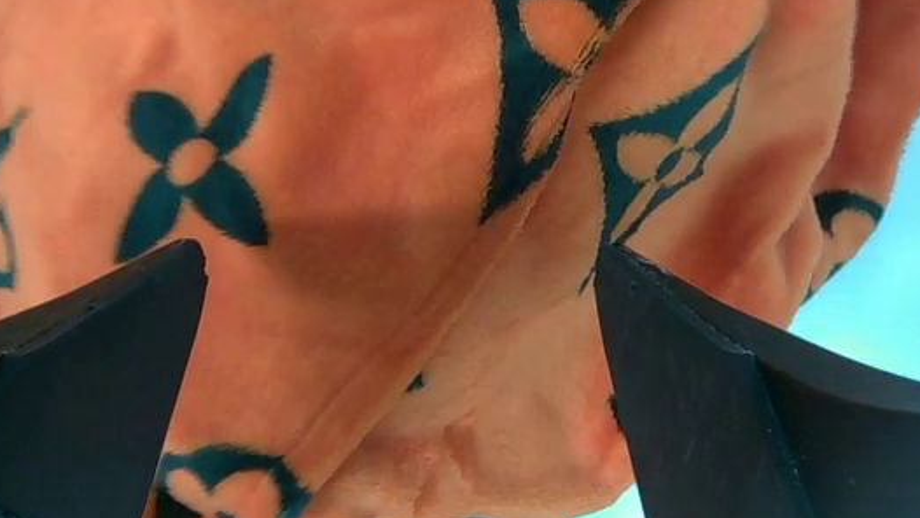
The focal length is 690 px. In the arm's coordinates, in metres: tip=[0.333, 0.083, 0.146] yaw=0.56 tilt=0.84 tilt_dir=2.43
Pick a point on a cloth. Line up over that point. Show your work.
Cloth: pixel (401, 30)
Spot straight below the gripper: (413, 248)
Offset right in the picture ≈ -0.003 m
Offset up in the picture ≈ 0.050 m
Picture right, in the arm's axes = (cos(yaw), sin(yaw)) = (cos(0.56), sin(0.56)) = (0.847, 0.531)
Picture up, in the arm's axes = (-sin(yaw), cos(yaw)) = (-0.531, 0.847)
Move = offset right · picture right + offset up · picture up = -0.003 · (0.847, 0.531) + 0.050 · (-0.531, 0.847) = (-0.029, 0.041) m
Target = tip + move = (0.333, 0.083) + (-0.029, 0.041) = (0.304, 0.124) m
Length of the move = √((-0.029)² + 0.041²) = 0.050 m
Lined up to begin with (within 0.02 m)? 0.050 ≥ 0.02, so no
